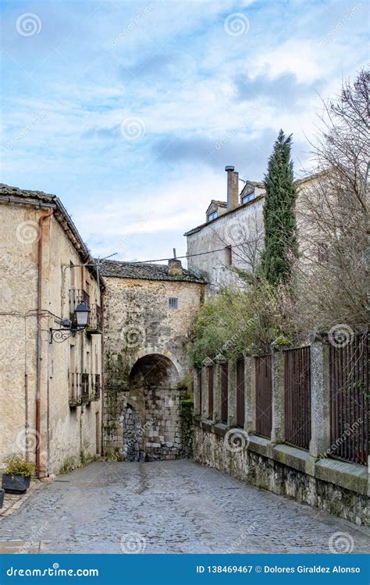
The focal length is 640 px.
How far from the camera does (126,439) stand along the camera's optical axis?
92.4ft

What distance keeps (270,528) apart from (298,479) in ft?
7.36

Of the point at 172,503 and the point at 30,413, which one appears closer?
the point at 172,503

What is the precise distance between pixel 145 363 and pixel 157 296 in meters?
3.32

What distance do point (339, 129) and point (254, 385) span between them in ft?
20.7

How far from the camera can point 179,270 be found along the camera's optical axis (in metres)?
27.6

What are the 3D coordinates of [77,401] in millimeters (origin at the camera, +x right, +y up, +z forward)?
(-2606, -2644, 15523)

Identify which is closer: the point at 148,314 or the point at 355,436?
the point at 355,436

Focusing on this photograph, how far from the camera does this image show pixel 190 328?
26.8 metres

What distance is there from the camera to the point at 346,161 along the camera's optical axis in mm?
9742

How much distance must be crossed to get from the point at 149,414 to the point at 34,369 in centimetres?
1587

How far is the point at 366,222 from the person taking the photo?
8867 mm

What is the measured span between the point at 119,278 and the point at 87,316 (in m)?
12.5

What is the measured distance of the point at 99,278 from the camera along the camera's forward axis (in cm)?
2298

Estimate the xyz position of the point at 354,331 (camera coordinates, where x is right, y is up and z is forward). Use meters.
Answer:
(2.26, -0.52, 8.52)

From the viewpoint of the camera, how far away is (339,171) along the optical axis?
956 centimetres

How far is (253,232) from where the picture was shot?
24.7 meters

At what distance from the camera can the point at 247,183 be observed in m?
26.8

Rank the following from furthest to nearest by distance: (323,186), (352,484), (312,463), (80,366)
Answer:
(80,366) > (323,186) > (312,463) > (352,484)

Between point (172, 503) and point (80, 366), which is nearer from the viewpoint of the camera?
point (172, 503)

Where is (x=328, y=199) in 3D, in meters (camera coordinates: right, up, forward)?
(2.31, 1.50, 10.30)

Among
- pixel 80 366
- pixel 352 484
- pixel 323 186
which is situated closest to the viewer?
pixel 352 484

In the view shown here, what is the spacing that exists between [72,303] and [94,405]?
671 cm
